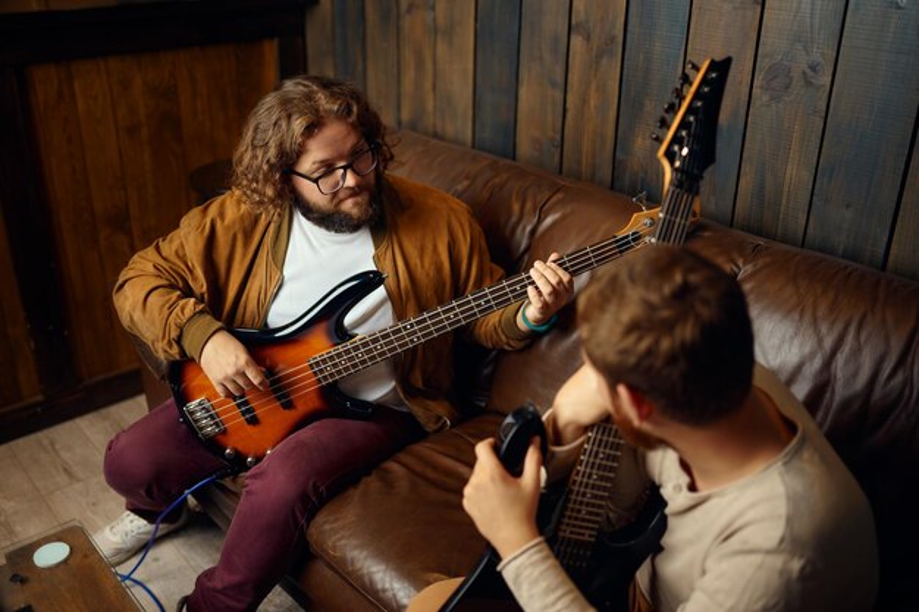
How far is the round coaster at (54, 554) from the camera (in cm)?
140.8
